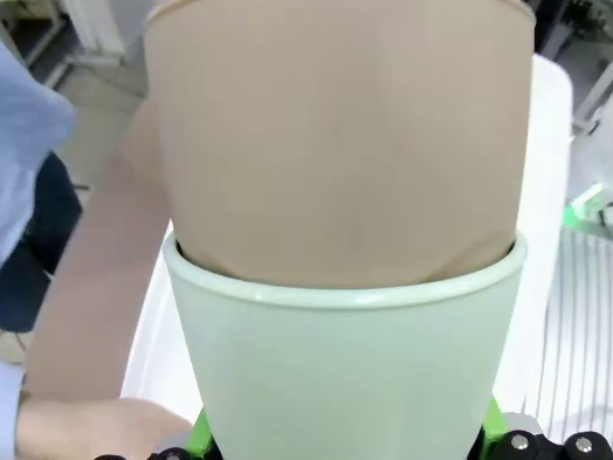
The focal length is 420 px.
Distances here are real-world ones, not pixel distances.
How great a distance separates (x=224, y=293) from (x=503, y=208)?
0.156ft

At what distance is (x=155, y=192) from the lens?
21.09 inches

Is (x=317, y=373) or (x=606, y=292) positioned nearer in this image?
(x=317, y=373)

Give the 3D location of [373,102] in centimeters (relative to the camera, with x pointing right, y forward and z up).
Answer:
(0.9, 5.2, 1.6)

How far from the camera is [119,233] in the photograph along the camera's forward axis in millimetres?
508

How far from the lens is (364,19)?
0.157ft

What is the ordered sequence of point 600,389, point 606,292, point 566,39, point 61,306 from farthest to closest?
point 566,39
point 606,292
point 600,389
point 61,306

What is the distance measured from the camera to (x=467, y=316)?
2.49 inches

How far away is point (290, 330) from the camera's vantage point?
0.062m

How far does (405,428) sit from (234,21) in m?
0.071

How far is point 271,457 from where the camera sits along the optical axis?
0.249 feet

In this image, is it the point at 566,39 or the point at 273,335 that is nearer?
the point at 273,335

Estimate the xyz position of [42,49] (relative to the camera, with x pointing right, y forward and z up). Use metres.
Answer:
(-1.471, 1.918, 1.037)

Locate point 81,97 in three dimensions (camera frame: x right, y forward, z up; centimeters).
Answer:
(-106.7, 176.6, 64.5)

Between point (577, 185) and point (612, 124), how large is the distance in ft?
0.491

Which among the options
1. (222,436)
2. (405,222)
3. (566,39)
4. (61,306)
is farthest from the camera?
(566,39)

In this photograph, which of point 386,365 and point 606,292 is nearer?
point 386,365

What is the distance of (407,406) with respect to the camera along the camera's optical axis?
0.221 feet

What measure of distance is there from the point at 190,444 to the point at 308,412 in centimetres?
5.2

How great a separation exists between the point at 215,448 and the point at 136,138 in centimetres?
55.6

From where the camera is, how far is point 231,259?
65 millimetres

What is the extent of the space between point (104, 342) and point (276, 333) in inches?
18.22

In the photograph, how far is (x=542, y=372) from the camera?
0.585m
